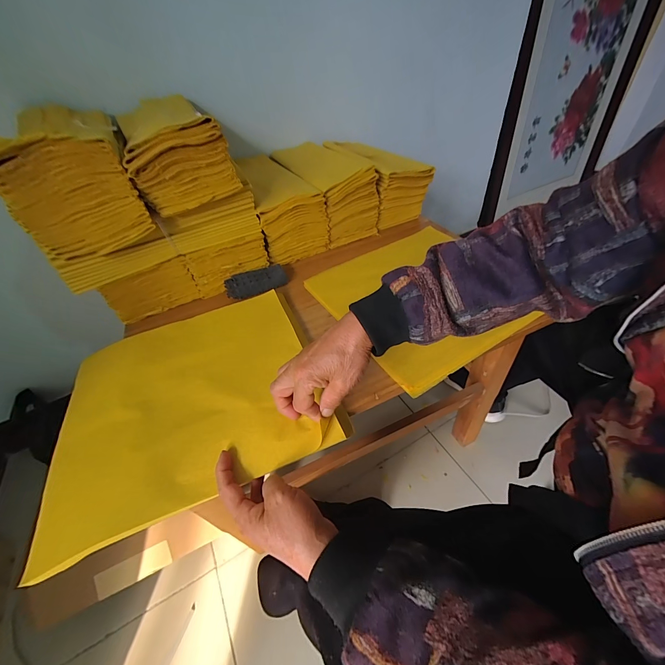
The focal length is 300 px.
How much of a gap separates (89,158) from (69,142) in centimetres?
2.2

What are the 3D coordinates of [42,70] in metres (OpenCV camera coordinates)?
(-0.525, -0.475, 0.542)

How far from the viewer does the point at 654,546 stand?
0.480ft

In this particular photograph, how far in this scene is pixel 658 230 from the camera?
20.5 cm

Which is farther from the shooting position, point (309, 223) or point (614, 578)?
point (309, 223)

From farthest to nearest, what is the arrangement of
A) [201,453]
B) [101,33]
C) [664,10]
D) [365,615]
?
[664,10] > [101,33] > [201,453] > [365,615]

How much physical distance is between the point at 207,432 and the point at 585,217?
16.21 inches

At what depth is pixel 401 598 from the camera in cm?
21.0

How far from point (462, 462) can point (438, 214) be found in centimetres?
94.9

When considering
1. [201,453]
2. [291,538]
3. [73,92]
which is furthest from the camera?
[73,92]

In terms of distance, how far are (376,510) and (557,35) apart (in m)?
1.602

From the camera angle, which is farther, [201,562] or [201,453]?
[201,562]

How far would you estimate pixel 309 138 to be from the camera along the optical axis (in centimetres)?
74.8

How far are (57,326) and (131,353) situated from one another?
1.833 feet

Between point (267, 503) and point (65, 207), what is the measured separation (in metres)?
0.441

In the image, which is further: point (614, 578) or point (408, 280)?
point (408, 280)

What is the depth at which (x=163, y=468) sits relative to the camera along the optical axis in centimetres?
31.7

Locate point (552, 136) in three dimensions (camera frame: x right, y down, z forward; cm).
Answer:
(95.0, -84.7, 129.2)

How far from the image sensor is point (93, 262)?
0.463m

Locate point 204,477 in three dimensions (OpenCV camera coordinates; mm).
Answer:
(-134, 152, 313)

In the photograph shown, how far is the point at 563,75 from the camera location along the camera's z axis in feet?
3.783

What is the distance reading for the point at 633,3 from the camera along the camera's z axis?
1101 millimetres

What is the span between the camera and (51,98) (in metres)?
0.600
